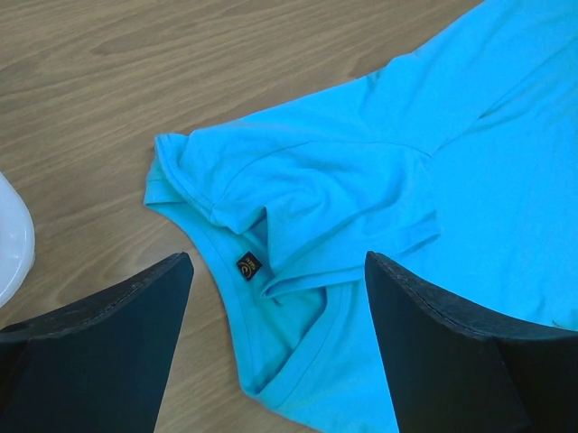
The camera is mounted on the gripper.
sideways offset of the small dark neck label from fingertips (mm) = left by 27
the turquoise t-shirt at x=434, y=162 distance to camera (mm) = 326
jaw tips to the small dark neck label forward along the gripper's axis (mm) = 63
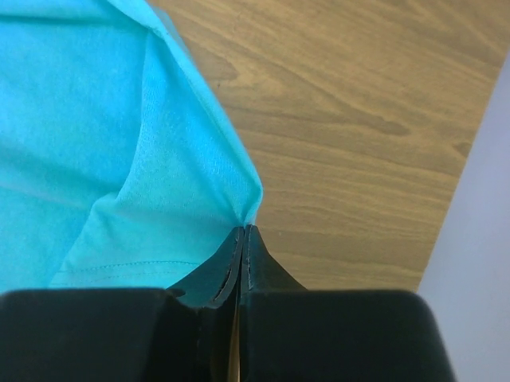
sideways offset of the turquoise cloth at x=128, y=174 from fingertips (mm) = left by 60
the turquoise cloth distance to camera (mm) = 161
